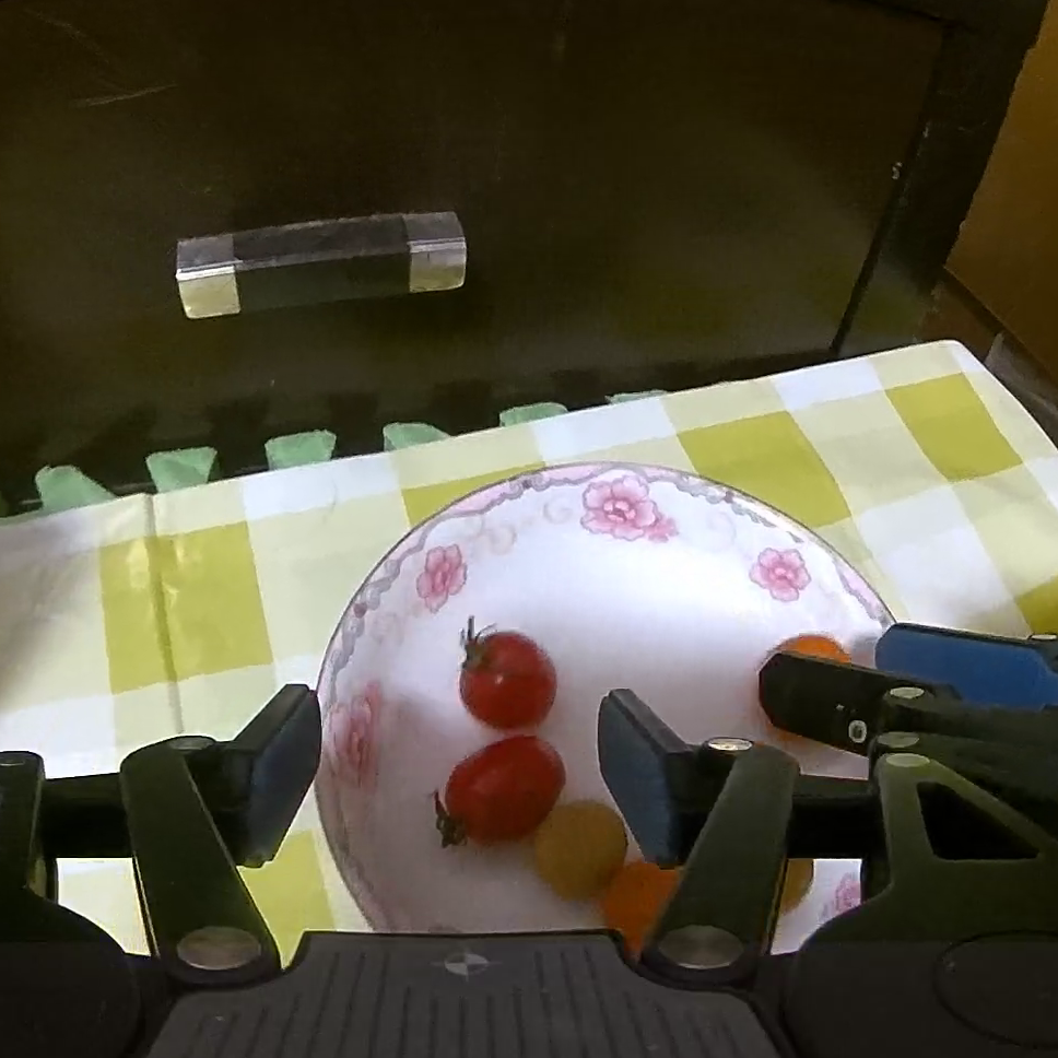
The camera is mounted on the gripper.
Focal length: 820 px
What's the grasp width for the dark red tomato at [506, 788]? 35mm
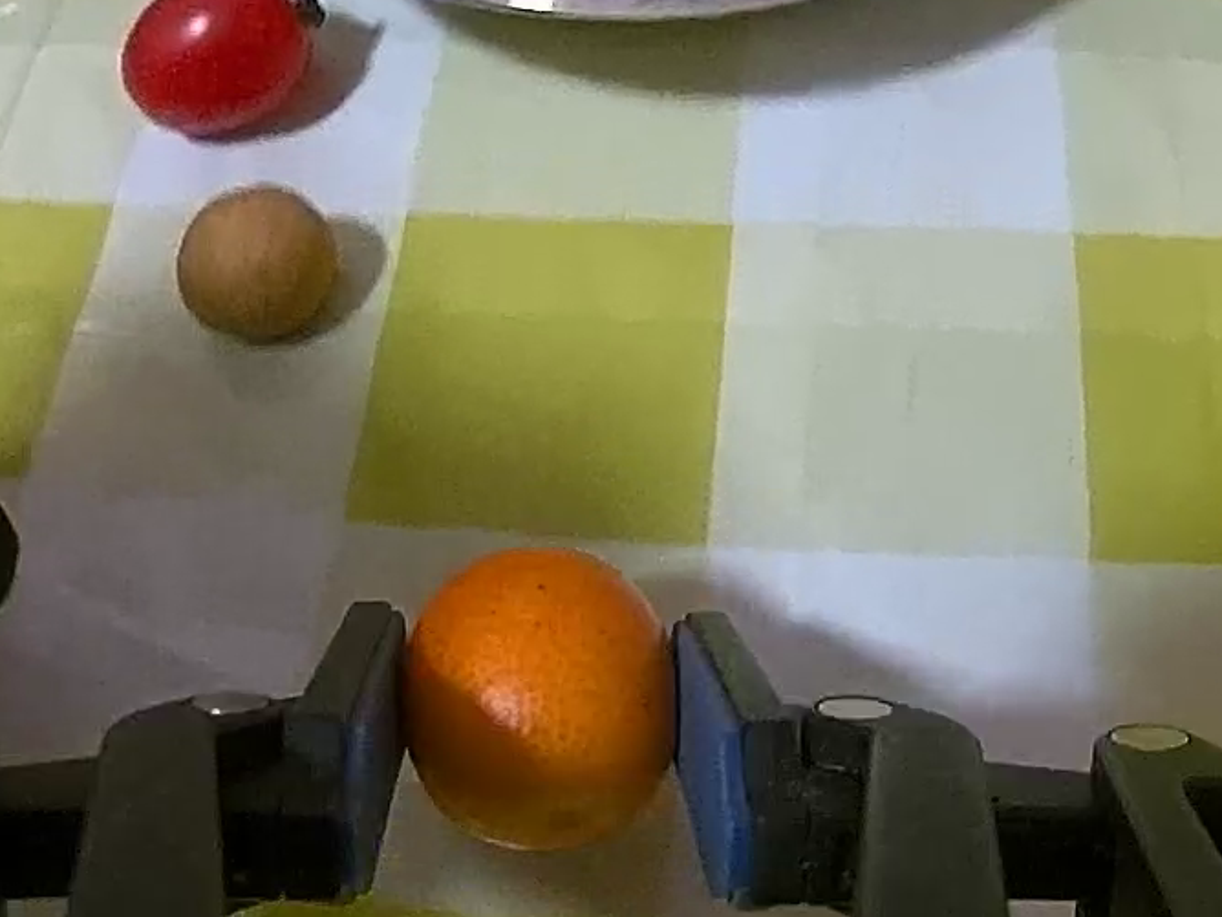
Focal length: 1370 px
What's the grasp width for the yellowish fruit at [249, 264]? 25mm
